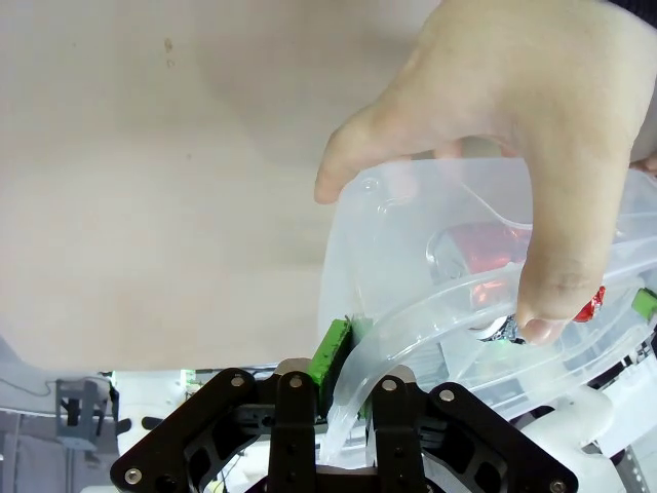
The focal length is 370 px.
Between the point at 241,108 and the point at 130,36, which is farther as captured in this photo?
the point at 241,108

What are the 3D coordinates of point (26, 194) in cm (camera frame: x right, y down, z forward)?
(-26.8, -5.1, 25.0)

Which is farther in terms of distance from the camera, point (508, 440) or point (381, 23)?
point (381, 23)

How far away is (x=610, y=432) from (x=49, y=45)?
2.137 meters

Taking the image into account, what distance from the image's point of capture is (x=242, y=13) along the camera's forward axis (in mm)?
204

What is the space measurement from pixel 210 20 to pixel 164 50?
38mm

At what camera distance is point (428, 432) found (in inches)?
4.04

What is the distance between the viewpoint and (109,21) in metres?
0.182

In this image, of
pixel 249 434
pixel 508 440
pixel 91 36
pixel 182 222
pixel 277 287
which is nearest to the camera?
pixel 508 440

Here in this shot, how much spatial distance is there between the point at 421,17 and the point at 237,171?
18.6 centimetres

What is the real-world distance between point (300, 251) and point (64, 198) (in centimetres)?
23.1

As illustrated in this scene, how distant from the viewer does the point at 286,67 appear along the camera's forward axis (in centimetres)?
23.8

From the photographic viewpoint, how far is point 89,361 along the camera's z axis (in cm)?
43.5

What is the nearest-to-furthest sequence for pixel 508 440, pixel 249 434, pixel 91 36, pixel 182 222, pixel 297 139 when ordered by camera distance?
pixel 508 440 < pixel 249 434 < pixel 91 36 < pixel 297 139 < pixel 182 222

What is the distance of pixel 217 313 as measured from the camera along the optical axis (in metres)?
0.411

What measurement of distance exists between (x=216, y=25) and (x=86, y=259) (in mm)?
253

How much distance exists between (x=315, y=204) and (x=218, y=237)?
9.5 centimetres

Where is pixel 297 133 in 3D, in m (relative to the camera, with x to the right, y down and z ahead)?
(-0.024, -0.092, 0.278)

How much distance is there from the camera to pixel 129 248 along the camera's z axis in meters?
0.319

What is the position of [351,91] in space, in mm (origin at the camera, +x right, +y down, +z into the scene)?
(17, -120, 261)

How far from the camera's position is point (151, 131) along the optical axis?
24.8cm

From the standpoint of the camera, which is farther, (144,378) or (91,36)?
(144,378)

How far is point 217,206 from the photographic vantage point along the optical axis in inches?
12.21
